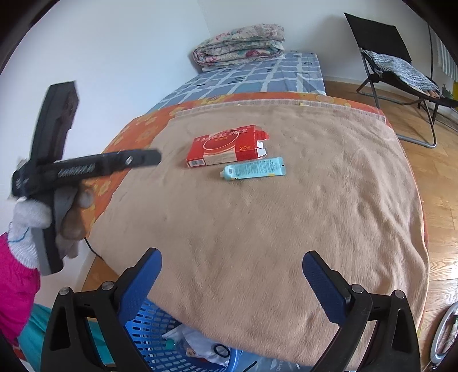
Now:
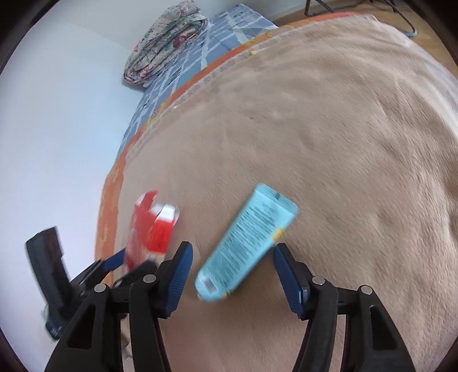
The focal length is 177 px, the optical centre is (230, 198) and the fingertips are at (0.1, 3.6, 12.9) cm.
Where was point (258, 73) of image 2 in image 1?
[297, 117]
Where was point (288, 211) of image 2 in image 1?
[281, 172]
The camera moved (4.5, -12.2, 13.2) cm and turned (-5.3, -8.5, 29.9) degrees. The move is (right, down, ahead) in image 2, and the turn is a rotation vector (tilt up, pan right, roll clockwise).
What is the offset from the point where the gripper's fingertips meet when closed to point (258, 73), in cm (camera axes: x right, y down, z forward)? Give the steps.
In image 1: (297, 117)
Lens distortion: too large to triangulate
Depth by eye: about 17.7 cm
Right of the camera: about 3.5 cm
Down from the camera: about -15.6 cm
Offset = (right, down, depth) - fingertips = (3.5, -15.6, 17.7) - (0.1, 3.6, 12.9) = (3.4, -19.2, 4.8) cm
Between the fingers? no
